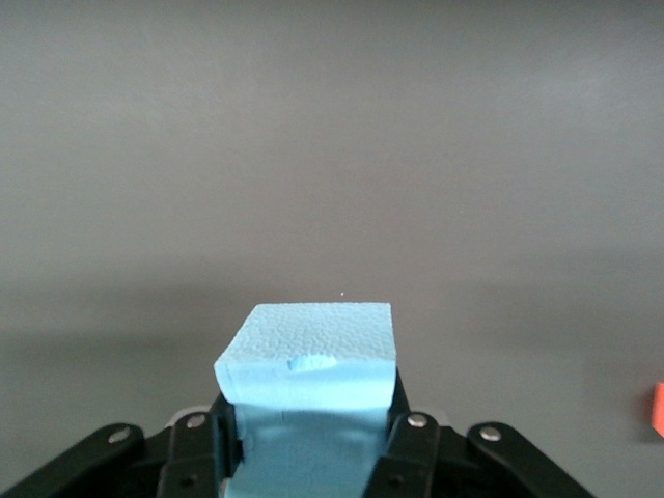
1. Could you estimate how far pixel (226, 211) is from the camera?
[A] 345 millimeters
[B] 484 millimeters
B
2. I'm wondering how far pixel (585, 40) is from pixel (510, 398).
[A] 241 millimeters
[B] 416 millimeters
B
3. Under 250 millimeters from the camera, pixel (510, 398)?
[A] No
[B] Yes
A
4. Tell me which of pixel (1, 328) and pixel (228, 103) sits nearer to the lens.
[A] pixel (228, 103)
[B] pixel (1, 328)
A
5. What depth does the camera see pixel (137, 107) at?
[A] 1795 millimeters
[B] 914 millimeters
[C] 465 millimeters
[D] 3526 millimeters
C
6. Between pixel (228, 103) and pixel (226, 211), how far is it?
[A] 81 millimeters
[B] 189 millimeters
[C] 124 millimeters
C
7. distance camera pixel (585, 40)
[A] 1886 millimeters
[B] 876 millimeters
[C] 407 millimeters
C
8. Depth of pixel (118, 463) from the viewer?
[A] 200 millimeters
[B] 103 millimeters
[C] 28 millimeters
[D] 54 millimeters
B
